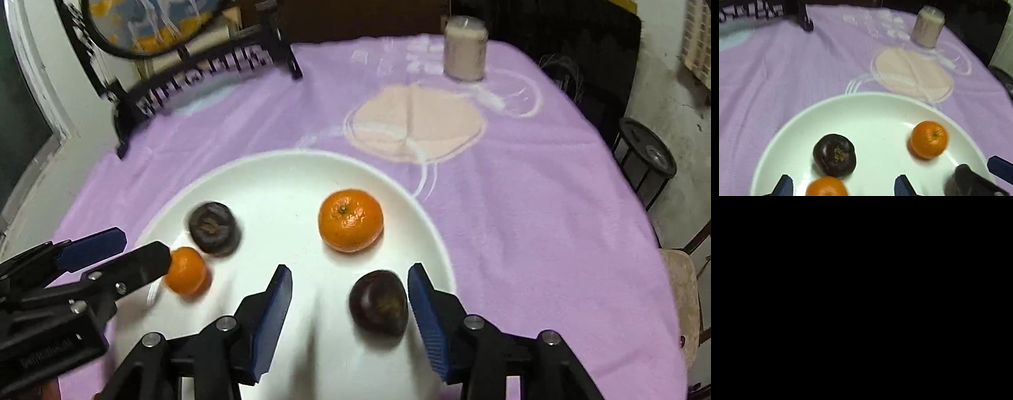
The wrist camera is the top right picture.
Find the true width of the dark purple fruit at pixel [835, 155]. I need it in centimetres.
3.9 cm.
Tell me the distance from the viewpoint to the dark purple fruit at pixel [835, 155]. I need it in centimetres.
18.2 cm.
